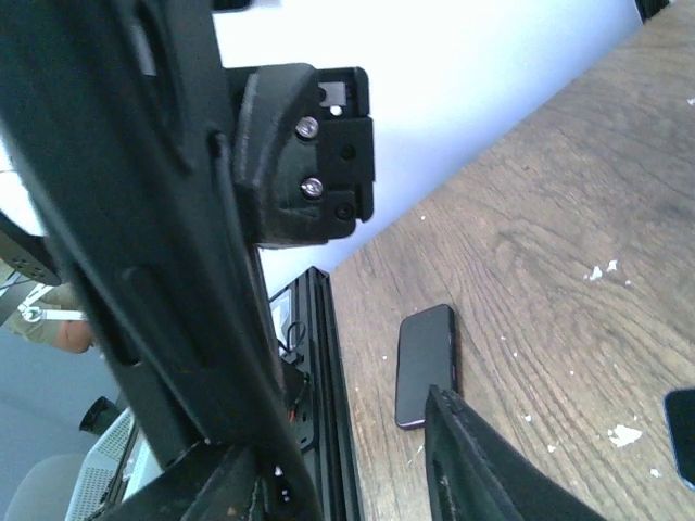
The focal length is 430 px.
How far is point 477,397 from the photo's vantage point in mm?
432

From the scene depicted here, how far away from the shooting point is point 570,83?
667 millimetres

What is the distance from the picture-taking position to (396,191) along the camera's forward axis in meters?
0.807

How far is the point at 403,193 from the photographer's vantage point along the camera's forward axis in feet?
2.660

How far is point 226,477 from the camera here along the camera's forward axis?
0.069 metres

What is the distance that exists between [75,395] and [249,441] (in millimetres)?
3752

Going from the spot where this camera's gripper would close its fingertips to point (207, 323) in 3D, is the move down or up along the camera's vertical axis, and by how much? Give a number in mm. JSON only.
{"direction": "up", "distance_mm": 25}

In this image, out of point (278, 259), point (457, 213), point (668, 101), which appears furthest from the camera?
point (278, 259)

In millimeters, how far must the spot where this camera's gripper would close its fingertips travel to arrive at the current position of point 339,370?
528

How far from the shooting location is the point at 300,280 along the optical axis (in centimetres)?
87.3

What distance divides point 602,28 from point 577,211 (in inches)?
15.99

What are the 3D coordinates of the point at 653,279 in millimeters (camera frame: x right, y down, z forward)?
(282, 17, 385)

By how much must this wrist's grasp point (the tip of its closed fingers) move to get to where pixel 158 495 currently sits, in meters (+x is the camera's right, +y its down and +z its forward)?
(-0.027, -0.003, -0.039)

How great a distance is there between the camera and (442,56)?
0.688m

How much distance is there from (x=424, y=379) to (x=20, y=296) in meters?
0.935

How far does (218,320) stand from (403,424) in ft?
1.436

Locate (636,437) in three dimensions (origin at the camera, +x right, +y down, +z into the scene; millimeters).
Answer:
(221, 135, 318)

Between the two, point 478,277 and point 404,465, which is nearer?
point 404,465

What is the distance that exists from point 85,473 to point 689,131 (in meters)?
1.642

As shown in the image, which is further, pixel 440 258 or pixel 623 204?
pixel 440 258

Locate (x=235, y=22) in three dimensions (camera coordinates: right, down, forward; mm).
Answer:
(-166, -359, 633)

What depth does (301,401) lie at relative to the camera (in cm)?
60.3

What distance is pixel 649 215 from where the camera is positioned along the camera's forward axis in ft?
1.402

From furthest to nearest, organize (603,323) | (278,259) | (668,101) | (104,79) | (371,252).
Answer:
1. (278,259)
2. (371,252)
3. (668,101)
4. (603,323)
5. (104,79)

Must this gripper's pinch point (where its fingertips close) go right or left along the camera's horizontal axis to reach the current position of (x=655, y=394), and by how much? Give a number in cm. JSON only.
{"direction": "right", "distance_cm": 24.1}

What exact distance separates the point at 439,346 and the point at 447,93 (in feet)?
1.484
